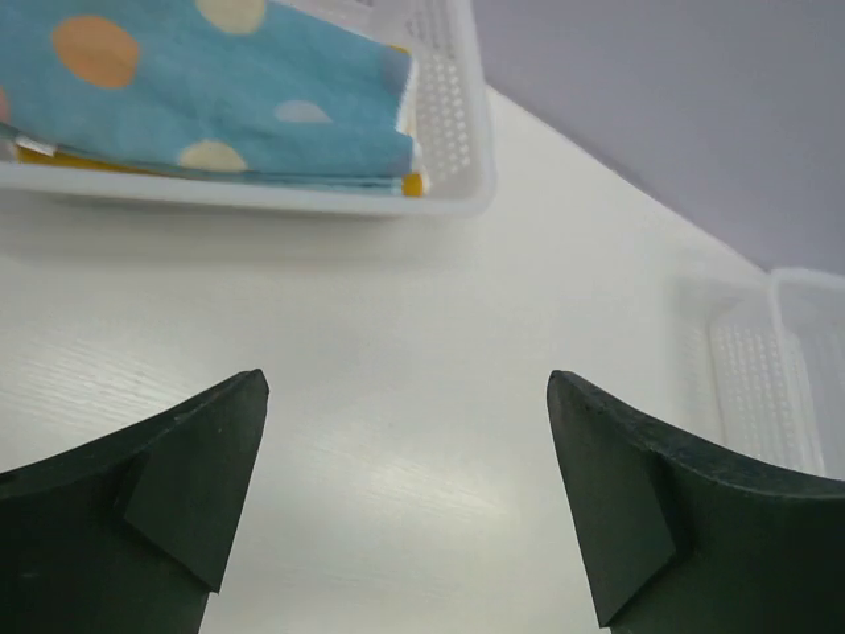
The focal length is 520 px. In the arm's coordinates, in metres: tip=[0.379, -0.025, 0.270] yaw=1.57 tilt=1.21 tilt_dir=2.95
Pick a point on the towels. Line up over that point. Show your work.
Towels: pixel (198, 93)
Spot straight below the gripper: (261, 435)
Error right in the image: about -0.068 m
Error up in the image: about 0.193 m
Image right, in the arm's axes = (cos(yaw), sin(yaw)) = (cos(1.57), sin(1.57)) = (0.001, 1.000)
Image up, in the arm's axes = (-sin(yaw), cos(yaw)) = (-1.000, 0.001)
Move = error right * image right + error up * image up = -0.068 * (0.001, 1.000) + 0.193 * (-1.000, 0.001) = (-0.193, -0.068) m
Target = tip + move = (0.379, -0.025) + (-0.193, -0.068) = (0.186, -0.093) m
Distance to move = sqrt((-0.193)^2 + (-0.068)^2) = 0.205 m
Lined up already (within 0.02 m)? 0.205 >= 0.02, so no
